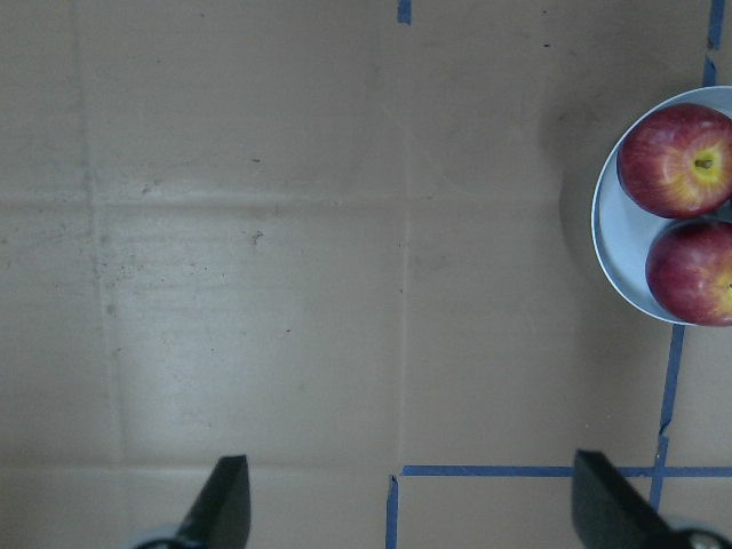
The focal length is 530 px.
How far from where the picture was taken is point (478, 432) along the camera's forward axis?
18.10 inches

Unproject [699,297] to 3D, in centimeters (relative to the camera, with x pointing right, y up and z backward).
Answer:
(22.8, -1.9, -36.8)

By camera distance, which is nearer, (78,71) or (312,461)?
(78,71)

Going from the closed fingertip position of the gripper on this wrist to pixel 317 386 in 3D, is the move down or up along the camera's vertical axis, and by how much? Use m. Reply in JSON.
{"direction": "down", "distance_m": 0.038}

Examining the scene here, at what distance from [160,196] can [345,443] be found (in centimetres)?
25.9

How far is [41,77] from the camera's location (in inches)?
15.93

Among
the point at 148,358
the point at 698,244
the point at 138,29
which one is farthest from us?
the point at 148,358

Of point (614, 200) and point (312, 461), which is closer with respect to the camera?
point (614, 200)

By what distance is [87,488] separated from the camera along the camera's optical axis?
0.473 meters

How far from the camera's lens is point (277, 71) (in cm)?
40.3

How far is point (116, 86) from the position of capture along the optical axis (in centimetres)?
40.6

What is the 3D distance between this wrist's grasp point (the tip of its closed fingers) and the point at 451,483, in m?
0.340

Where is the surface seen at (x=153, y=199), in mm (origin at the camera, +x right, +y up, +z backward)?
(-175, 57, -422)

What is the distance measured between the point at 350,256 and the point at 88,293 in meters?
0.220

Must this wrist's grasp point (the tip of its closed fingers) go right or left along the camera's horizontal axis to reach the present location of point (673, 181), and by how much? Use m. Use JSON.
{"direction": "right", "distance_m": 0.187}

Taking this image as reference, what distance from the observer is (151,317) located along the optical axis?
0.441m

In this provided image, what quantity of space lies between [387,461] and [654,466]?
0.237 m

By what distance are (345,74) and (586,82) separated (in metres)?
0.184

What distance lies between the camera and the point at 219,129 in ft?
1.351

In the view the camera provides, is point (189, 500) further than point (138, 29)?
Yes

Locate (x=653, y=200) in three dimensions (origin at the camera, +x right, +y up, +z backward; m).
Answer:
(0.193, 0.048, -0.363)

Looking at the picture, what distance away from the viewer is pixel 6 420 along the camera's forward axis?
46.1cm

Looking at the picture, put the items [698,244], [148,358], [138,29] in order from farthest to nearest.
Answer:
[148,358], [138,29], [698,244]

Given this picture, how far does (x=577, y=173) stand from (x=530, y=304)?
0.111 m

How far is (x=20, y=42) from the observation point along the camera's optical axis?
0.400 meters

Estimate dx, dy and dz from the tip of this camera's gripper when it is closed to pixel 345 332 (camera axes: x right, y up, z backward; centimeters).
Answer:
(-3.3, 0.9, -28.3)

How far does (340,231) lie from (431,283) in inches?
3.38
